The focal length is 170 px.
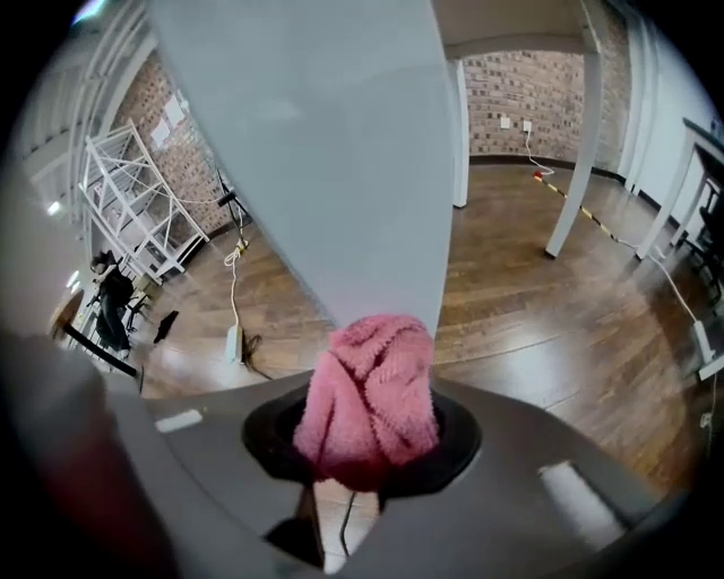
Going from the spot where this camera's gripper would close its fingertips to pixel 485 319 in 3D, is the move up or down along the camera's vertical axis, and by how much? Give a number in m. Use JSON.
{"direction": "down", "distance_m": 0.042}

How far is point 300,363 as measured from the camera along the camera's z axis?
0.477 meters

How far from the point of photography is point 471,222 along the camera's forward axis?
699mm

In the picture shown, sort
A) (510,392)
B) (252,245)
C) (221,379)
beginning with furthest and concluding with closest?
(252,245) > (221,379) > (510,392)

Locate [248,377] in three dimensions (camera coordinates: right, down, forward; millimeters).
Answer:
(-412, 315, 478)

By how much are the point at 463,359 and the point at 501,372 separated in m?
0.105

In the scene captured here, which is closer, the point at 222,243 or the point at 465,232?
the point at 465,232

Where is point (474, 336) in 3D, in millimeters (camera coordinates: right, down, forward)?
(288, 136, 405)

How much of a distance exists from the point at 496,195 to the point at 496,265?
0.643m

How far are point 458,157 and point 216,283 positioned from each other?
62.28 inches

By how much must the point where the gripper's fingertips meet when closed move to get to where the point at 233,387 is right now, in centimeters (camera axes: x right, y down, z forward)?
(-46.8, 30.7, 35.4)

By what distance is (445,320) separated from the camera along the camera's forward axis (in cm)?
45.8

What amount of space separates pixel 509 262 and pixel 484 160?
1335 mm

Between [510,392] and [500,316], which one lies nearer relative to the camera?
[510,392]

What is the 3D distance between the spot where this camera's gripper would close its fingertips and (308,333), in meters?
0.484

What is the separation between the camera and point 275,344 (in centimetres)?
54.0

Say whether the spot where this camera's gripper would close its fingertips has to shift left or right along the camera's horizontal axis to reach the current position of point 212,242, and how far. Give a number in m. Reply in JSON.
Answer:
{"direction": "left", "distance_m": 1.903}

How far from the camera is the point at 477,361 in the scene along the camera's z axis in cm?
36.4

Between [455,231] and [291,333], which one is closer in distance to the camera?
[291,333]

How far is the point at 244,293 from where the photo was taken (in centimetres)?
77.4

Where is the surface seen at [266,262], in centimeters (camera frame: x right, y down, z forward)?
(-58.7, -13.5, 90.3)

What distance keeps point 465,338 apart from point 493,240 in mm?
458

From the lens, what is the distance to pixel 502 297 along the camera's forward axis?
0.443 m

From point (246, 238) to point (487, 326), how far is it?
172.7cm

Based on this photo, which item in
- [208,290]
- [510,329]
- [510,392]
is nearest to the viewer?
[510,392]

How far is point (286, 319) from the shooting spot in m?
0.598

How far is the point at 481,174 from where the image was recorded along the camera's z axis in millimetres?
1035
